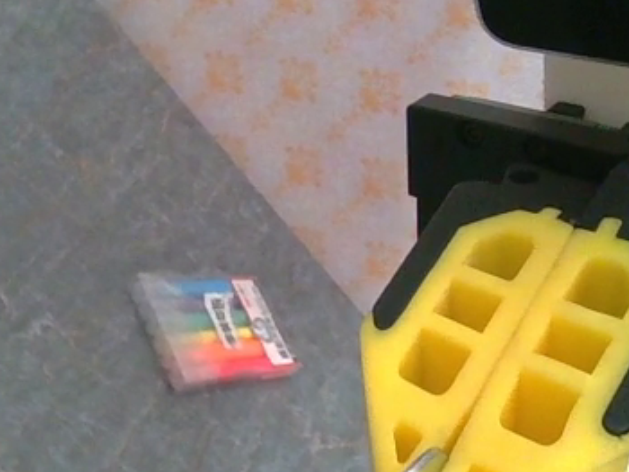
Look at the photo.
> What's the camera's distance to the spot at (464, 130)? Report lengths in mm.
154 millimetres
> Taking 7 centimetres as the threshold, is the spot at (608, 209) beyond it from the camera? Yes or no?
yes
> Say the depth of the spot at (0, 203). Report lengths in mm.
516 millimetres
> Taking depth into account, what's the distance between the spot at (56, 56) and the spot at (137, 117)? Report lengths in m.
0.088 metres
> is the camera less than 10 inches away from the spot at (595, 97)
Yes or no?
yes
